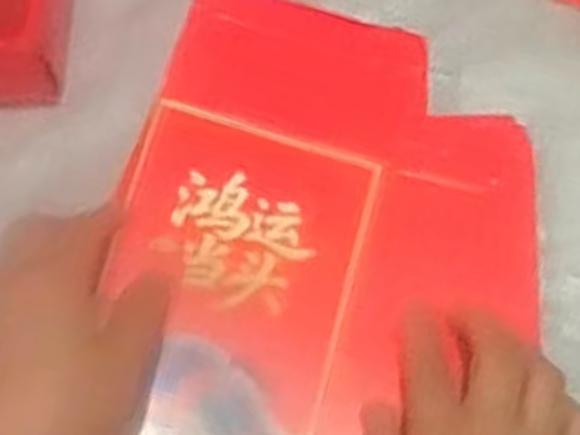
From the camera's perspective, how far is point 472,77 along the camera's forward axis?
0.58 metres

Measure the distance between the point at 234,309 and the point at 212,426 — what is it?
5.7 cm

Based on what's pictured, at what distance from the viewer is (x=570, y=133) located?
563 millimetres

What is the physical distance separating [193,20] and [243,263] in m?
0.13

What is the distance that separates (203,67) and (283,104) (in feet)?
0.14

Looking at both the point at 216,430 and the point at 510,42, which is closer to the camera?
the point at 216,430

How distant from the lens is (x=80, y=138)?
592mm

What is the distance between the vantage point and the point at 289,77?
1.822ft

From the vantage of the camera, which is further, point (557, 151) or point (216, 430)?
point (557, 151)

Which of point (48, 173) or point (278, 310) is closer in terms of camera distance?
point (278, 310)

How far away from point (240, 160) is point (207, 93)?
0.04m

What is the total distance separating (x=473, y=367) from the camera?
1.567 feet

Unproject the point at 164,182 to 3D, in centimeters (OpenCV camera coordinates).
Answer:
(-6.1, -1.7, 52.9)

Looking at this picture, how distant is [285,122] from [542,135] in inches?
5.33

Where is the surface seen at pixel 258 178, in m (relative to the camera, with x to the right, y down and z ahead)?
(-0.016, -0.019, 0.541)

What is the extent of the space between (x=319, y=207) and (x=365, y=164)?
0.03 meters

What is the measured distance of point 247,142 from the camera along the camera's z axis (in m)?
0.54

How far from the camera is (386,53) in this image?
570mm

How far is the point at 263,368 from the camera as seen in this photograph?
0.51m

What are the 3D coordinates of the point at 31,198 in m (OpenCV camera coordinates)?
(-0.137, -0.010, 0.579)

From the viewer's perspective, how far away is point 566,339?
20.37 inches
